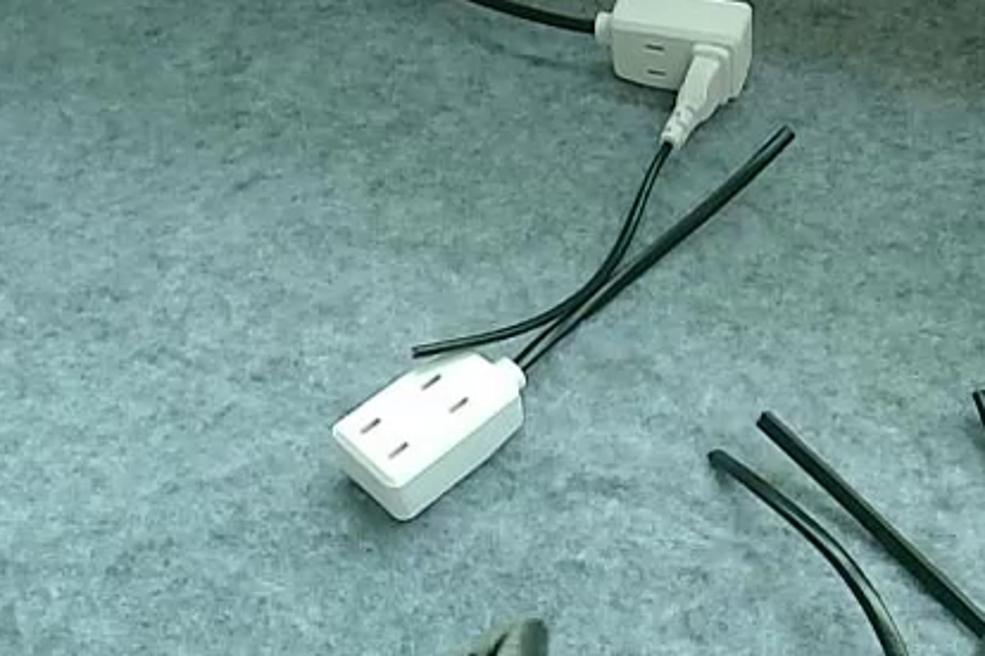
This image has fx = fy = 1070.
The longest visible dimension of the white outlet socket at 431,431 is 5.6 centimeters.
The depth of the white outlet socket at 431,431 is 29.7 centimeters.
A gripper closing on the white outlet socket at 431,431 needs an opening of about 3.4 centimeters.
